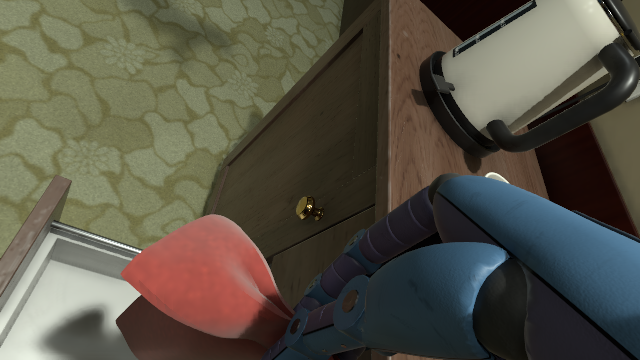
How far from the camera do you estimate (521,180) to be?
0.62 meters

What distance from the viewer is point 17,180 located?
852 millimetres

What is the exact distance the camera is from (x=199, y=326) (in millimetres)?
151

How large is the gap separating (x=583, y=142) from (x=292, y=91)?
0.60 meters

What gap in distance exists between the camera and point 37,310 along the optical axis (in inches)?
20.47

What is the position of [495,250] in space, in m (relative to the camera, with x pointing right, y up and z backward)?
(0.041, -0.017, -0.085)

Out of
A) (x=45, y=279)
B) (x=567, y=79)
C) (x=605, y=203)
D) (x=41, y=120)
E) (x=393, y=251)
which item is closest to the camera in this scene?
(x=393, y=251)

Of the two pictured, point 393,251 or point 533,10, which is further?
point 533,10

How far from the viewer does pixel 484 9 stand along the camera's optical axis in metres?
1.07

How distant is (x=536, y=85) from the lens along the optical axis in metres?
0.45

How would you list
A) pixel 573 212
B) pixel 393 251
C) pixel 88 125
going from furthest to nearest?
1. pixel 88 125
2. pixel 393 251
3. pixel 573 212

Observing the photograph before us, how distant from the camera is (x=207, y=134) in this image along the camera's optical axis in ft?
4.04

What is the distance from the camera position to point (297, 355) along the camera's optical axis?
151 millimetres

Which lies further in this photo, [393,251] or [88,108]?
[88,108]

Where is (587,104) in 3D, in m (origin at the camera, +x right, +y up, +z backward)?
(0.288, 0.081, -0.389)

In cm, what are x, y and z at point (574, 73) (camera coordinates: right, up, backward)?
(30.1, 12.6, -42.7)

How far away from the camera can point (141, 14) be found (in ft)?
4.16

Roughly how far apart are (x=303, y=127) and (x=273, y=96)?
2.784 ft

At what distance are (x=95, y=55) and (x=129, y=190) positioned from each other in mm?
450

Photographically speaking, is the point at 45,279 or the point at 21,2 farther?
the point at 21,2

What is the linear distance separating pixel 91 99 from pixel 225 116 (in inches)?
16.39

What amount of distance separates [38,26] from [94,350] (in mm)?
969

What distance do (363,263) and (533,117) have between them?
435 mm
